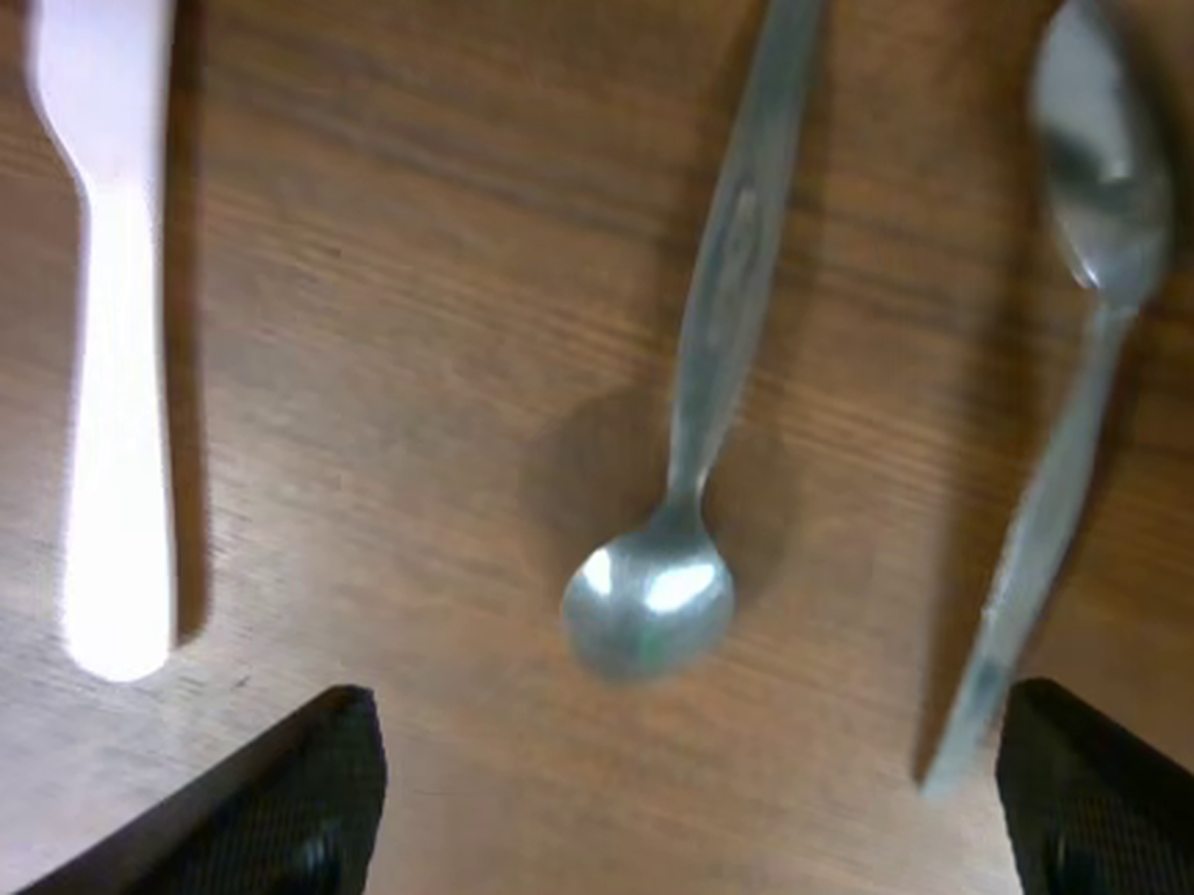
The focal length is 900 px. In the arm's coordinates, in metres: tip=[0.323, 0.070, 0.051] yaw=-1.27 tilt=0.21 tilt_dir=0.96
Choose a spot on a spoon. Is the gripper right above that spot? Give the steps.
Spoon: at (649, 591)
Where the gripper would land: (740, 506)
Error right in the image ≈ -0.015 m
Error up in the image ≈ -0.016 m
Image right, in the arm's axes = (cos(yaw), sin(yaw)) = (cos(-1.27), sin(-1.27)) = (0.296, -0.955)
Image up, in the arm's axes = (-sin(yaw), cos(yaw)) = (0.955, 0.296)
Move = error right × image right + error up × image up = -0.015 × (0.296, -0.955) + (-0.016) × (0.955, 0.296) = (-0.020, 0.010) m
New position = tip + move = (0.323, 0.070) + (-0.020, 0.010) = (0.303, 0.080) m
Distance to move = √((-0.020)² + 0.010²) = 0.022 m
Lined up (within 0.02 m)? 0.022 ≥ 0.02, so no
